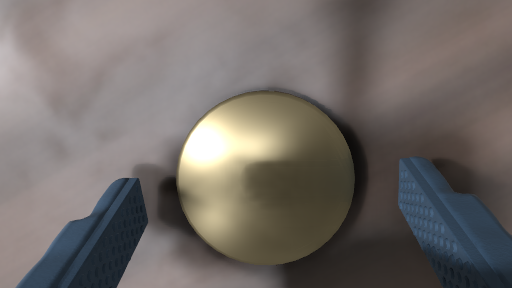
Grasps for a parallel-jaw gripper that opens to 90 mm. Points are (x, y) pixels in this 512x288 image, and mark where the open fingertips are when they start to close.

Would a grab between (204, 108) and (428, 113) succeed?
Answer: No

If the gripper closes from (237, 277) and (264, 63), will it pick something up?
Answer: Yes

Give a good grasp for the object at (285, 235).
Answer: [[155, 162], [378, 190]]

